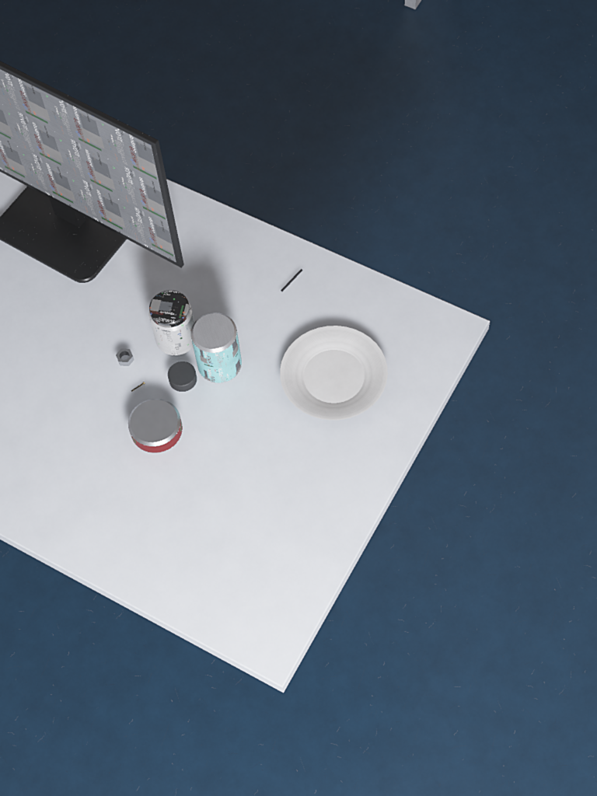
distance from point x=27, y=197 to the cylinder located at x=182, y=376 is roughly 1.6 ft
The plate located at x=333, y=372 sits 7.2 ft from the camera.
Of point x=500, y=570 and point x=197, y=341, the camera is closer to point x=197, y=341.
